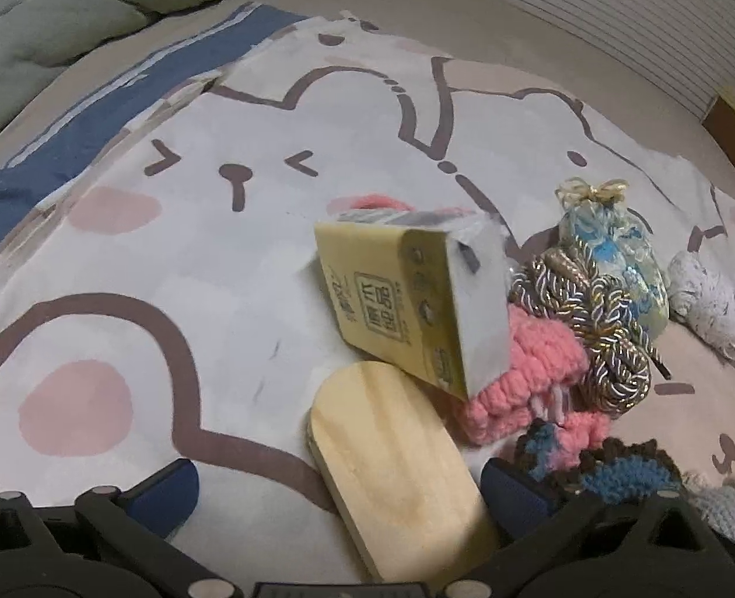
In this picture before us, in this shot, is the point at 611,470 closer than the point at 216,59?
Yes

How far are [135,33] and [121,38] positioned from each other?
0.023 meters

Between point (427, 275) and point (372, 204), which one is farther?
point (372, 204)

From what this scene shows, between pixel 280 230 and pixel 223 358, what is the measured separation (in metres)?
0.074

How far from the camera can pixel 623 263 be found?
0.643ft

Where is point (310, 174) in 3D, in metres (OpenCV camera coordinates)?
(-0.031, -0.071, 0.237)

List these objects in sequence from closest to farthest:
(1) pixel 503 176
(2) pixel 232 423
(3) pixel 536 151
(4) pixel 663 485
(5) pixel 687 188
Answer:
(4) pixel 663 485 → (2) pixel 232 423 → (1) pixel 503 176 → (3) pixel 536 151 → (5) pixel 687 188

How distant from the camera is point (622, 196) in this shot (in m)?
0.229

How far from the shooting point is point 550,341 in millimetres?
150

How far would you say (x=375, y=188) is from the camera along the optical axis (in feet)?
0.790

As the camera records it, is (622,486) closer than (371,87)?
Yes

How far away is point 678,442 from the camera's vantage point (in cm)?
17.5

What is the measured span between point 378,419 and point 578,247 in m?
0.140

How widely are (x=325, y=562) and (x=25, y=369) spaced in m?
0.136

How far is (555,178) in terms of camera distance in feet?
0.969

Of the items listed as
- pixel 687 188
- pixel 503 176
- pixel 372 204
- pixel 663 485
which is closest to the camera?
pixel 663 485

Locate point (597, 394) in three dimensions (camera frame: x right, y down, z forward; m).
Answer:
(0.100, 0.038, 0.166)

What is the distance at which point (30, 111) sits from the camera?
262 mm

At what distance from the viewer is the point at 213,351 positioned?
0.158 meters

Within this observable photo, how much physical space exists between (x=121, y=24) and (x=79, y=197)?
1.118 ft

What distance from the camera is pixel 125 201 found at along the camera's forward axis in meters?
0.187

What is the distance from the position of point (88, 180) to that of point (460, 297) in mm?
188

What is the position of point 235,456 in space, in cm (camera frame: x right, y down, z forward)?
(-4.5, 5.3, 13.6)
